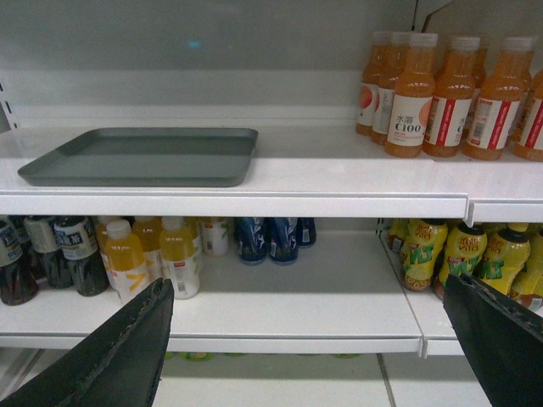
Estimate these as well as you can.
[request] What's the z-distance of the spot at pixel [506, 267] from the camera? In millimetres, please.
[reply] 624
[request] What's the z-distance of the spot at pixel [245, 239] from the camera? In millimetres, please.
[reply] 774
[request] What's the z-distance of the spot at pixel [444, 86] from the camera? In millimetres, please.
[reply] 565
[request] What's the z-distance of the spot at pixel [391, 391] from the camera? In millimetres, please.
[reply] 794
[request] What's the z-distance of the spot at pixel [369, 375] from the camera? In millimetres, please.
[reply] 834
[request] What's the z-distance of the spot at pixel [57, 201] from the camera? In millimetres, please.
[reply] 480
